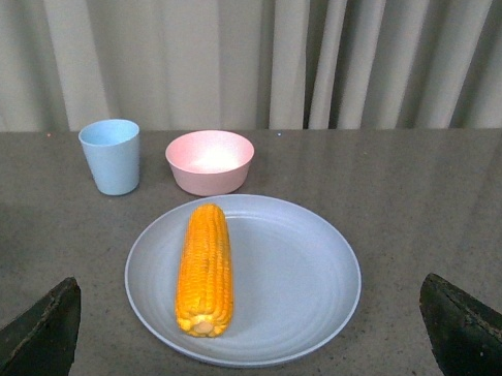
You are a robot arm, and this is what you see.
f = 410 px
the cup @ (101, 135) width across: 6 cm.
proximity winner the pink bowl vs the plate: The plate.
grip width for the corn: 5 cm.
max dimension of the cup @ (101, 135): 10 cm.
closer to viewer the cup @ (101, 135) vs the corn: The corn.
